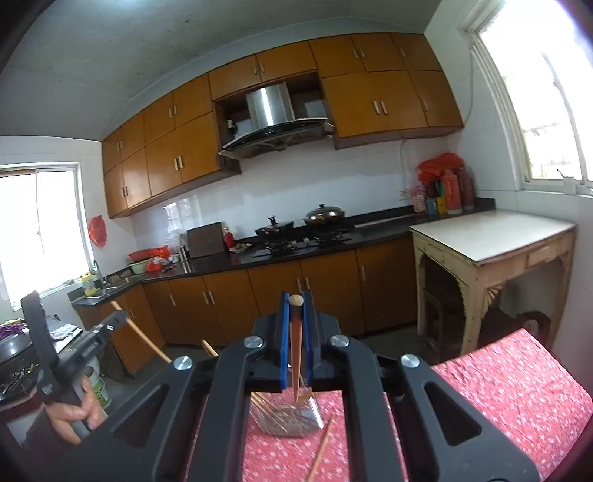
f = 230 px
4 m — is the point at (404, 207) closer than that to the camera? (yes/no) yes
i need the depth for the point at (237, 324) Somewhere near 1.7 m.
Work out whether the point at (390, 151) or the point at (388, 125) is the more distant one. The point at (390, 151) is further away.
Guess how far the point at (183, 284) is from the lens. Maybe 1.7 m.
Distance of the point at (352, 51) from camera < 0.7 m? (yes/no) no
What's the 3D distance the point at (352, 51) to the point at (390, 151)? Somewhere around 0.9 m.
how far away is the point at (199, 210) from the camera in this shot Looks like 2.1 m.
